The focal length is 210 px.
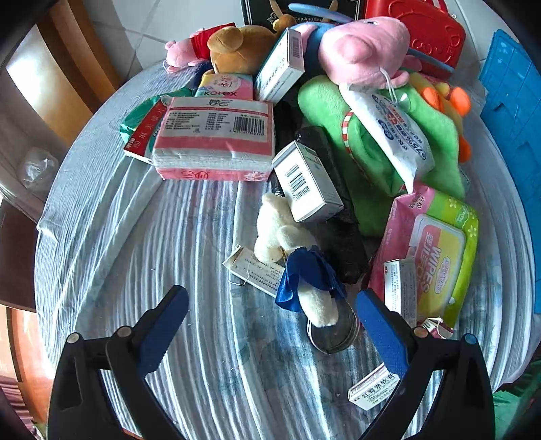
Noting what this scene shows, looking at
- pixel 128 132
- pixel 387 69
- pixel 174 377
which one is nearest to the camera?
pixel 387 69

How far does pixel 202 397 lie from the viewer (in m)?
0.149

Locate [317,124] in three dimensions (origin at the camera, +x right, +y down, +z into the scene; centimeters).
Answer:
(5.1, -11.2, 19.8)

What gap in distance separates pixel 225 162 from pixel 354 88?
143 millimetres

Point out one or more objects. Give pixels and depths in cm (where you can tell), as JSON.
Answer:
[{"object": "white barcoded box", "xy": [304, 182], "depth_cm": 15.1}, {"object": "pink tissue pack", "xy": [216, 135], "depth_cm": 17.5}, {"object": "round metal tin", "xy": [333, 334], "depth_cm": 16.3}, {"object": "green plush", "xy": [368, 145], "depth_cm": 16.6}, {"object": "pink pig plush", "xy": [365, 50]}, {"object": "blue ribbon", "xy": [307, 274], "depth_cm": 13.2}]

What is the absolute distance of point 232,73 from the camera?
0.230 meters

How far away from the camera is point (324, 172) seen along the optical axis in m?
0.161

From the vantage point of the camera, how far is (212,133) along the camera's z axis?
17.4cm

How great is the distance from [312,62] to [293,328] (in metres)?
0.277

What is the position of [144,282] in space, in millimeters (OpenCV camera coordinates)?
(-140, 59, 197)

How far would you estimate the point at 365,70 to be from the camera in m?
0.132

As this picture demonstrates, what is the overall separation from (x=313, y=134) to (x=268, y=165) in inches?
2.23

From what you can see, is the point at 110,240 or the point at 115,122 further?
the point at 115,122

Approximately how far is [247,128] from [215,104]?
0.049m

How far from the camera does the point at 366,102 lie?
147 millimetres

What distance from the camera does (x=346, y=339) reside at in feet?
0.526

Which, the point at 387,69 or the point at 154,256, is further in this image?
the point at 154,256

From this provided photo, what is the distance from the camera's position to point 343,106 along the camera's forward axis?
0.171 meters
